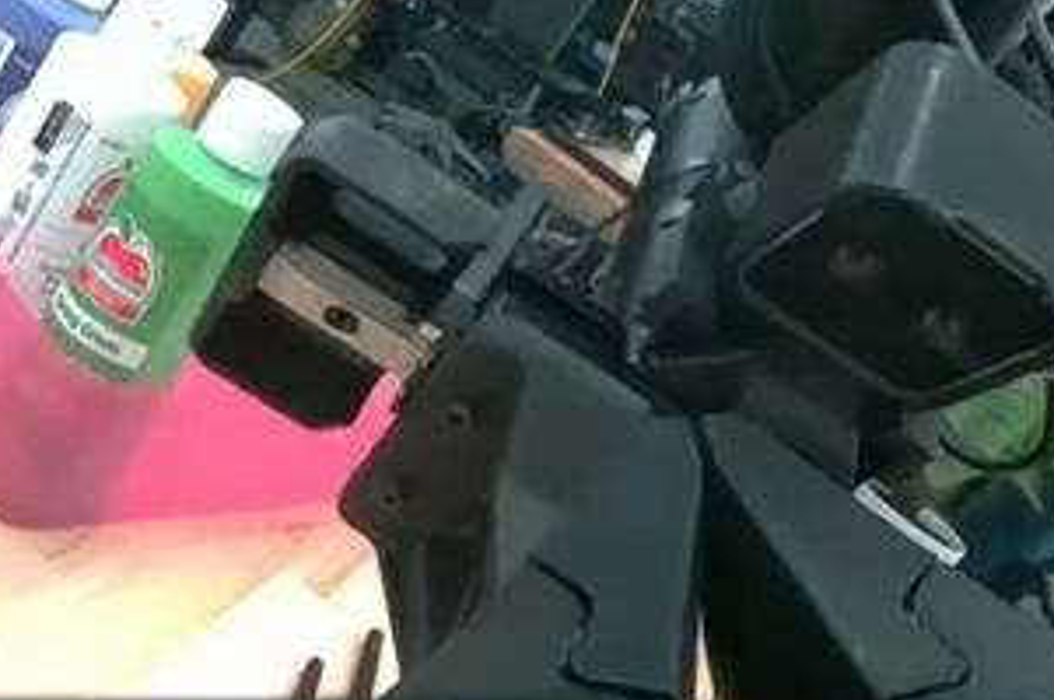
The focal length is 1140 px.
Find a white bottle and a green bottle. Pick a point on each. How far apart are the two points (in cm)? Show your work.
White bottle: at (103, 99), depth ≈ 39.1 cm
Green bottle: at (166, 236), depth ≈ 36.8 cm
Offset across the image ≈ 5.7 cm
Depth offset = 39.1 - 36.8 = 2.3 cm
Total distance = sqrt(offset across the image^2 + depth offset^2) = sqrt(5.7^2 + 2.3^2) = 6.1 cm
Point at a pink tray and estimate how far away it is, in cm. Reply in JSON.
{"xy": [75, 449], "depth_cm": 37.1}
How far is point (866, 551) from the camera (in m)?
0.075
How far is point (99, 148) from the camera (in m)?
0.391
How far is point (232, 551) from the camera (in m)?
0.446
